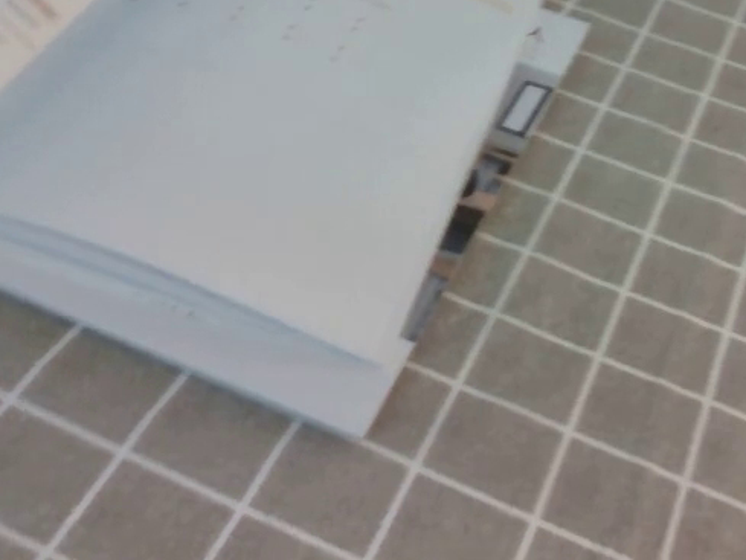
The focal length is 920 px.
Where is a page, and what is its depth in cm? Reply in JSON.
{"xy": [260, 124], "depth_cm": 42.3}
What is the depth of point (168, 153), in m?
0.403
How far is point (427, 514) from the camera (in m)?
0.337
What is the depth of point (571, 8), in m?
0.529
